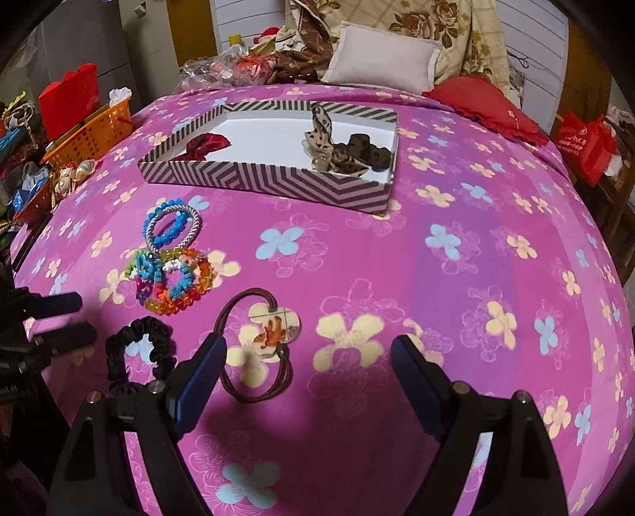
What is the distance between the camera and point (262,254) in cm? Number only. 19.2
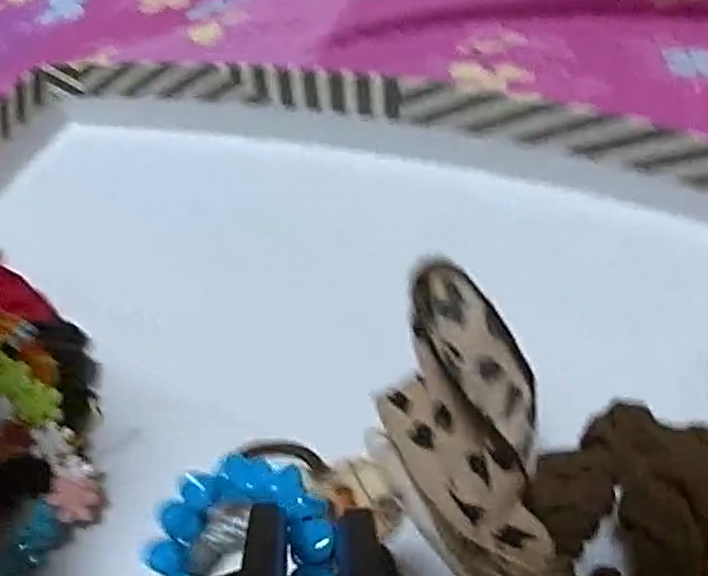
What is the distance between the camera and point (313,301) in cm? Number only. 21.4
